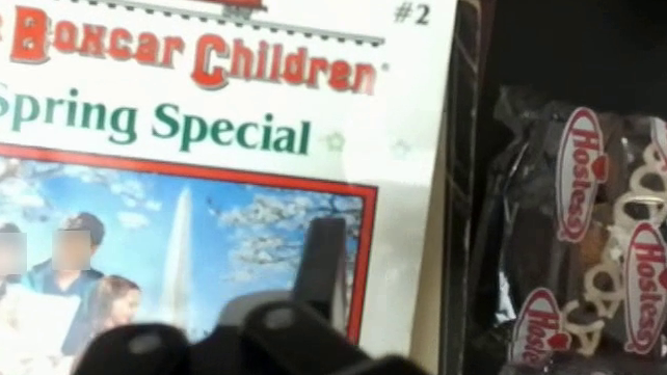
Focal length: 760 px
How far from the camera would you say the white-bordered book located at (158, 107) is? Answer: 18.1 centimeters
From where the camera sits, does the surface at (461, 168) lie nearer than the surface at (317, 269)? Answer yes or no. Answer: no
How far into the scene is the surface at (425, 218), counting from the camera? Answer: 19.2 centimeters
